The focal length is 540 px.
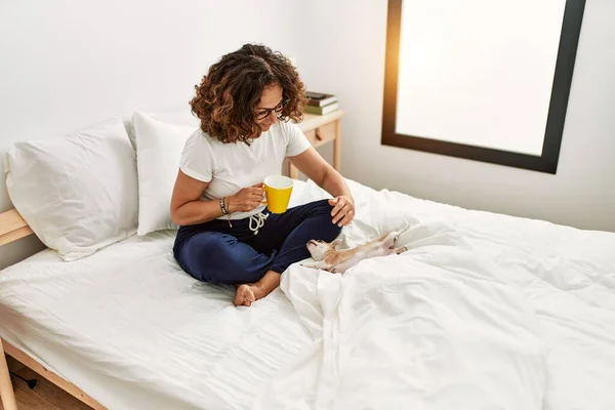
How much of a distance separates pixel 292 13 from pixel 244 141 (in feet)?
4.71

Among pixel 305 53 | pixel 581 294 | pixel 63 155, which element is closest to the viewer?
pixel 581 294

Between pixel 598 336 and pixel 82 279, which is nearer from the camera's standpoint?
pixel 598 336

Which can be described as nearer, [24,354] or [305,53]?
[24,354]

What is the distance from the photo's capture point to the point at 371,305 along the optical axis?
1.37 m

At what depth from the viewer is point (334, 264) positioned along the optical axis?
1631mm

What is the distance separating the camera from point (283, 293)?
1.59m

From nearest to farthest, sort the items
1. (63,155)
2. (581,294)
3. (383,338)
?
(383,338), (581,294), (63,155)

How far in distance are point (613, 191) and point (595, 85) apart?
47 cm

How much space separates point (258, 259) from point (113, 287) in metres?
0.43

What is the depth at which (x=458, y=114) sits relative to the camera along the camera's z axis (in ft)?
8.95

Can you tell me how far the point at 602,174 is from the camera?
7.83 ft

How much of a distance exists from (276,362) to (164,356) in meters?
0.28

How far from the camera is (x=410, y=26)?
2717 millimetres

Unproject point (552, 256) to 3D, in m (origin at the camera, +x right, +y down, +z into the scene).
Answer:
(0.75, 0.16, 1.66)

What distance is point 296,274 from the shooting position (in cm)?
157

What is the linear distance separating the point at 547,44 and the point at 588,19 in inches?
7.7

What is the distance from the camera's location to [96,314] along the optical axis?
149 centimetres

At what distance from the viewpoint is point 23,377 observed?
6.15ft

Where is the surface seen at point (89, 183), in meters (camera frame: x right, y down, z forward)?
(-0.72, -0.07, 1.79)

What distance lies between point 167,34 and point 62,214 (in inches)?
34.8

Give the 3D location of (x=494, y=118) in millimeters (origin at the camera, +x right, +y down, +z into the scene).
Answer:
(905, -419, 2631)

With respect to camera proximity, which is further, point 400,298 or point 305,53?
point 305,53
